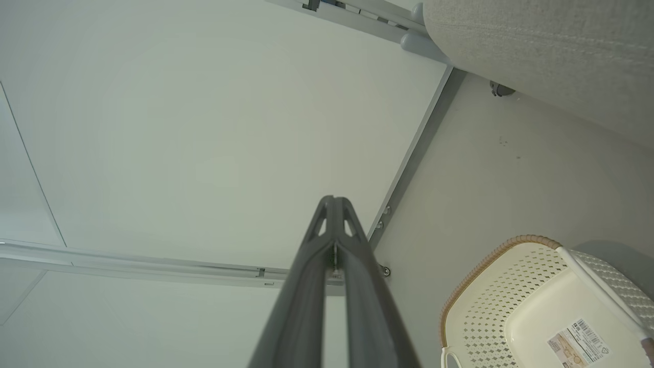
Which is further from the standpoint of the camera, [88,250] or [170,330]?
[88,250]

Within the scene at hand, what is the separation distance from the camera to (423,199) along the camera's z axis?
841 mm

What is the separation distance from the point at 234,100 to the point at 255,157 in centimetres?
18.5

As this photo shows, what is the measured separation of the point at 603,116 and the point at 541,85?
0.180 ft

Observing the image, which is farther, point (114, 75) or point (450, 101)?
point (450, 101)

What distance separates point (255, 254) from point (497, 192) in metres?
0.882

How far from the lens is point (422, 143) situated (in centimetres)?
88.2

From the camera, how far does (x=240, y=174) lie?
832mm

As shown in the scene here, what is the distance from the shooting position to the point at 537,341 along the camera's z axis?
0.429m

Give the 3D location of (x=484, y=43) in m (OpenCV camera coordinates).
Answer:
(0.170, -0.148, 0.262)

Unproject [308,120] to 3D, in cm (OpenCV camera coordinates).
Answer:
(-5.1, -18.5, 75.5)

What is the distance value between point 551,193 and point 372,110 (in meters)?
0.475

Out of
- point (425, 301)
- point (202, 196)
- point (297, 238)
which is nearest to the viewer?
point (425, 301)

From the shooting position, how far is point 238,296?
3.072ft

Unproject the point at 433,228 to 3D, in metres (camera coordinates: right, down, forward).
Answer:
(0.331, 0.142, 0.774)

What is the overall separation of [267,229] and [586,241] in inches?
34.59

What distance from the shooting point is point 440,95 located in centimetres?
78.4

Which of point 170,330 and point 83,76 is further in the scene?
point 170,330

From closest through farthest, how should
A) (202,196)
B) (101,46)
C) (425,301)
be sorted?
(101,46)
(425,301)
(202,196)

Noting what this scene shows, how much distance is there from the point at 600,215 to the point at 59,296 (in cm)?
144.9

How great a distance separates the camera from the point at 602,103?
0.571ft

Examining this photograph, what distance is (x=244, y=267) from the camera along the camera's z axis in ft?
3.546

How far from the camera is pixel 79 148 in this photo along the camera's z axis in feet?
2.376
